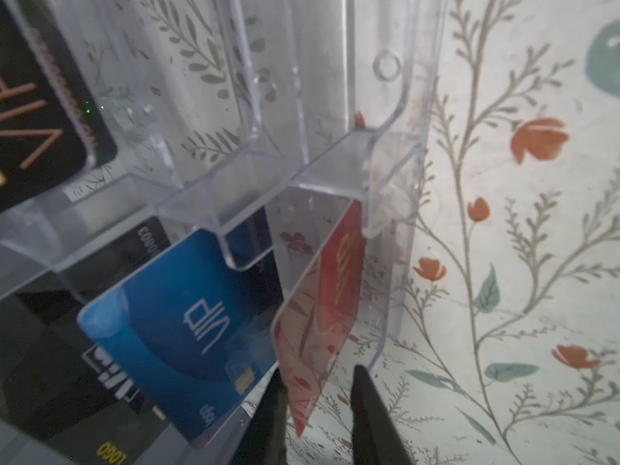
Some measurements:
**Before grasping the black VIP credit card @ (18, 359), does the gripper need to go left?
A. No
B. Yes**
B.

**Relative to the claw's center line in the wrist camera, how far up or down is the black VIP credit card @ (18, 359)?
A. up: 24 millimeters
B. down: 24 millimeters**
A.

